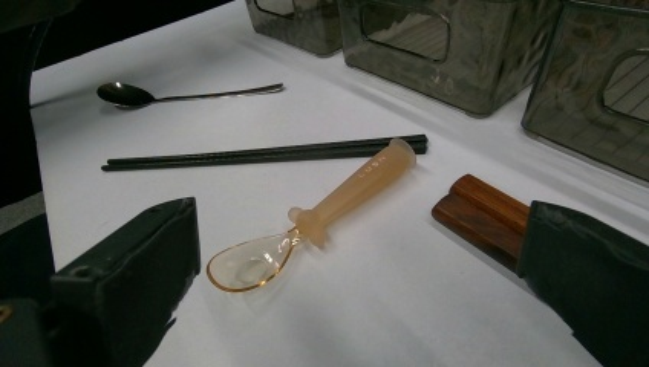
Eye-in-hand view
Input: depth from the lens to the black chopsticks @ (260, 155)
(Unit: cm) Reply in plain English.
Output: 23.1 centimeters.
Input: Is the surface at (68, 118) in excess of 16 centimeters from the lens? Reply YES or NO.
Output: YES
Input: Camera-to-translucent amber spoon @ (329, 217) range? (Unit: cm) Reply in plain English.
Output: It's 18.0 centimeters away.
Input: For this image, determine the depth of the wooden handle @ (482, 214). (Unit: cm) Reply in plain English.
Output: About 15.9 centimeters.
